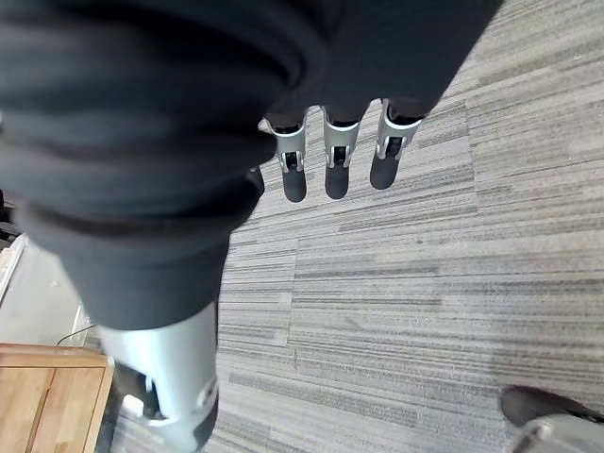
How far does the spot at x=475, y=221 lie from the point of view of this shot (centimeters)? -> about 57 centimeters
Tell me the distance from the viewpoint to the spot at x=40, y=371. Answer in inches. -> about 35 inches
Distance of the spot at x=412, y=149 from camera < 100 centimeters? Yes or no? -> yes
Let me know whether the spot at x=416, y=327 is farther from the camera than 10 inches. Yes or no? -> yes
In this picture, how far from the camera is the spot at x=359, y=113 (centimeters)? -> about 14 centimeters
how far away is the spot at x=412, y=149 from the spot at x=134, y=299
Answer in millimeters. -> about 745 millimeters
